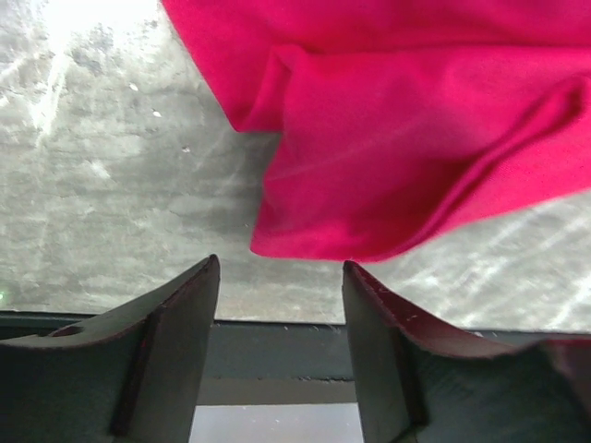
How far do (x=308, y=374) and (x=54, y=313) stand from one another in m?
0.170

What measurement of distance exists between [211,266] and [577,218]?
0.578ft

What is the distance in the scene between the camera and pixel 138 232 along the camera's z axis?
16.0 cm

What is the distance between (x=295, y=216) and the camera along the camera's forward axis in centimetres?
15.0

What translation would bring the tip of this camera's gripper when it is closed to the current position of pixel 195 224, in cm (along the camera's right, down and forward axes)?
(-3.8, -1.7, 1.0)

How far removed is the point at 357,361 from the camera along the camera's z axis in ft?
0.381

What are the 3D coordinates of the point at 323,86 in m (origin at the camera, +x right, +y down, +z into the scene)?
(0.009, -0.042, 0.111)

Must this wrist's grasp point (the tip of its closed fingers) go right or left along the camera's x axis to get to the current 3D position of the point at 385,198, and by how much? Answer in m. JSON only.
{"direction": "right", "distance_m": 0.043}

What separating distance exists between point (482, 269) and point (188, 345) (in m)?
0.164

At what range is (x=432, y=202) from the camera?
145 mm

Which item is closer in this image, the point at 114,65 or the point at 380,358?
the point at 380,358

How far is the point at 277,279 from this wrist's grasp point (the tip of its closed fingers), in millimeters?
44

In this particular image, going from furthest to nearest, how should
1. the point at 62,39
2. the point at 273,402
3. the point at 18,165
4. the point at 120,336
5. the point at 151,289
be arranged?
the point at 273,402, the point at 151,289, the point at 18,165, the point at 62,39, the point at 120,336

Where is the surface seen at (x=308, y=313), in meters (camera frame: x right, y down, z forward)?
(0.009, 0.054, 0.218)

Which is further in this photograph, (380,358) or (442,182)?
(442,182)

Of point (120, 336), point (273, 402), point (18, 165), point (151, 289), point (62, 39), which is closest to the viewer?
point (120, 336)

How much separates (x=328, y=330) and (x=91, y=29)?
19.7cm

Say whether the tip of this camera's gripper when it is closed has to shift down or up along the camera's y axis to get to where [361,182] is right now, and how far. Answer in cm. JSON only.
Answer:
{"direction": "up", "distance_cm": 3.4}

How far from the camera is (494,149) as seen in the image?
0.412ft

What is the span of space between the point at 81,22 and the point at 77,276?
0.405 feet

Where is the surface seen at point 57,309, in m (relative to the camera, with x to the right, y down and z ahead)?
(-0.130, 0.047, 0.197)

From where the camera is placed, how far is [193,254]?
17.3cm

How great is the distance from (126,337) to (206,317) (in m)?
0.060

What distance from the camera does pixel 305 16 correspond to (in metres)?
0.103

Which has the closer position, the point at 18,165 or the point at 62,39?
the point at 62,39

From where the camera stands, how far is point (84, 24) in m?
0.102

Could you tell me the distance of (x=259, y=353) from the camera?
241 mm
